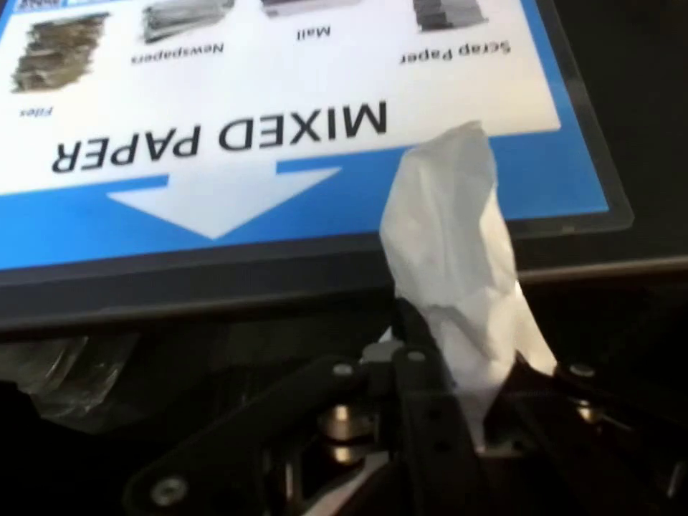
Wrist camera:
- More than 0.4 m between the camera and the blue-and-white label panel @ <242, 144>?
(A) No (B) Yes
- (A)
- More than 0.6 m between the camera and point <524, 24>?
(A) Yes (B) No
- (B)
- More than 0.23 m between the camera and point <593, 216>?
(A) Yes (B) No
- (B)
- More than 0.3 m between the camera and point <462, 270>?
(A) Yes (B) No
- (B)
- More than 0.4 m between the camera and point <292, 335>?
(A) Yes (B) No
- (A)
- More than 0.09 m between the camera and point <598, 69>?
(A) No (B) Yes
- (B)
